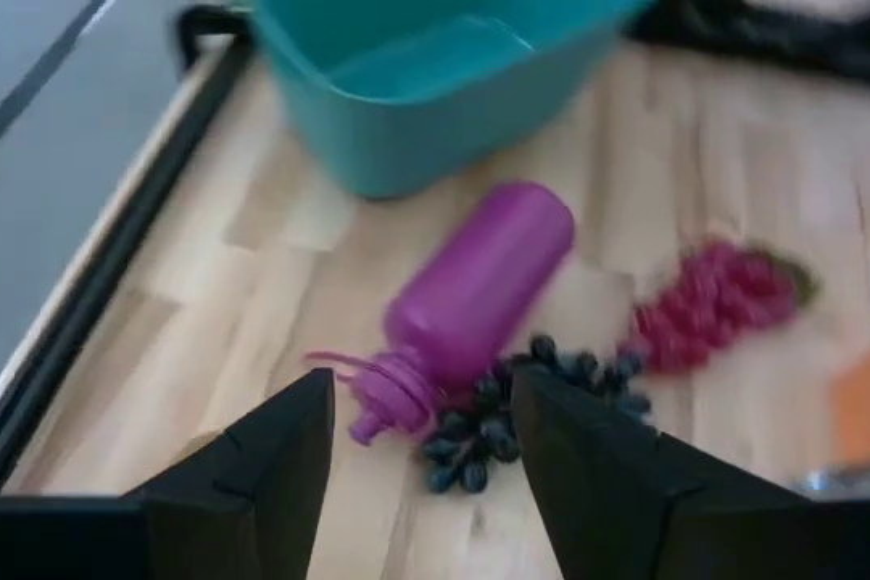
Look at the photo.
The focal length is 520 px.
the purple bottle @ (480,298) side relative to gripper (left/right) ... Right
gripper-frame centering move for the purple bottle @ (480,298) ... Right 48 mm, down 51 mm
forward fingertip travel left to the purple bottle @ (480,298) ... 189 mm
